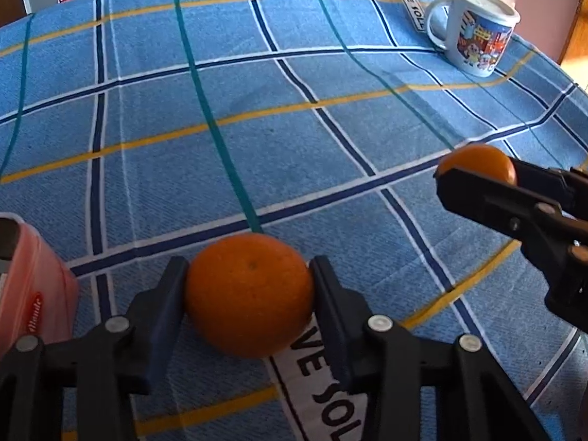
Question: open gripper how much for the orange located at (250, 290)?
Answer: about 43 millimeters

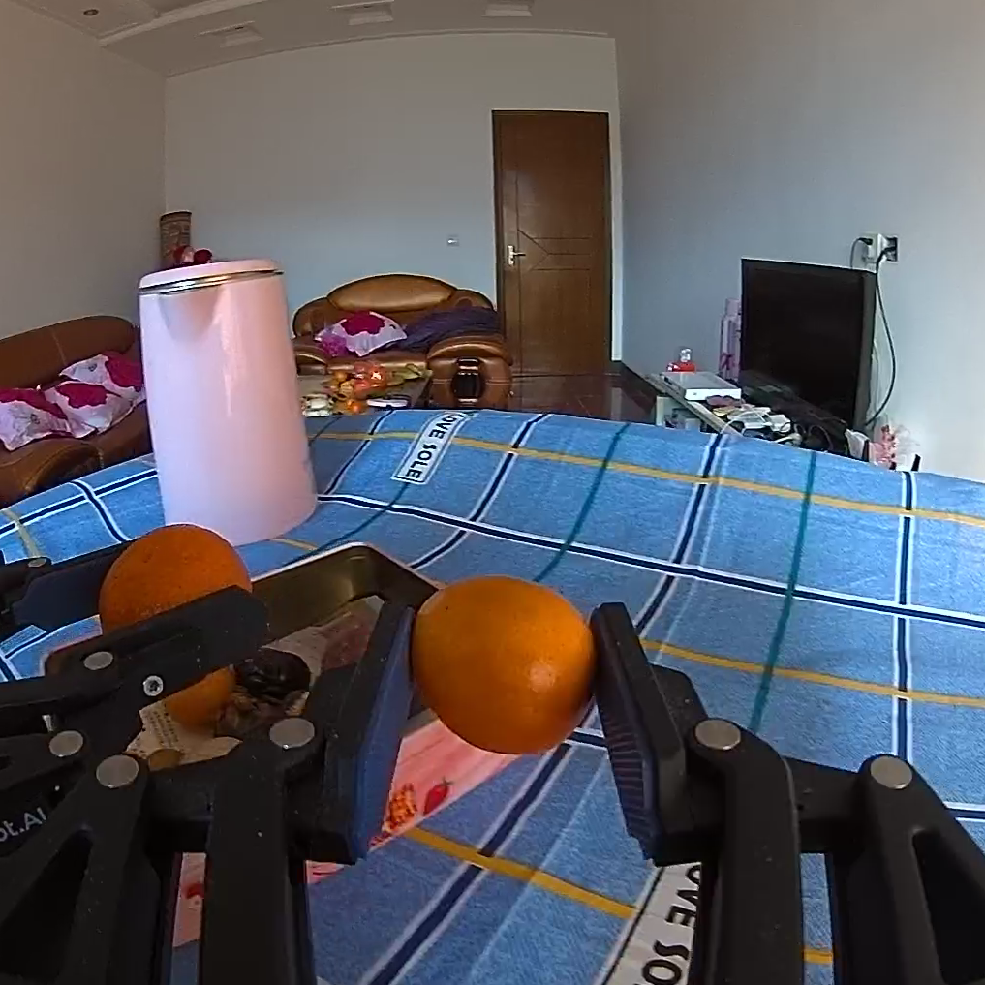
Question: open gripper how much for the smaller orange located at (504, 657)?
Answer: about 34 millimeters

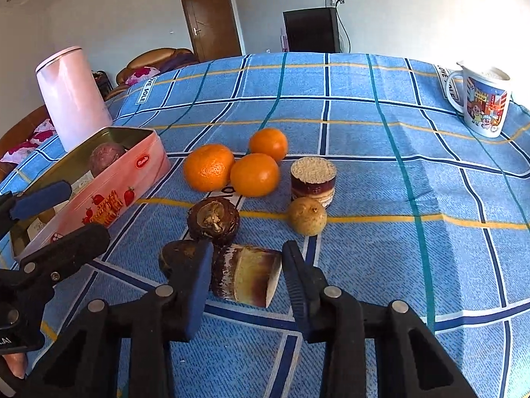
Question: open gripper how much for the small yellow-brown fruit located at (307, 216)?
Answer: about 27 millimeters

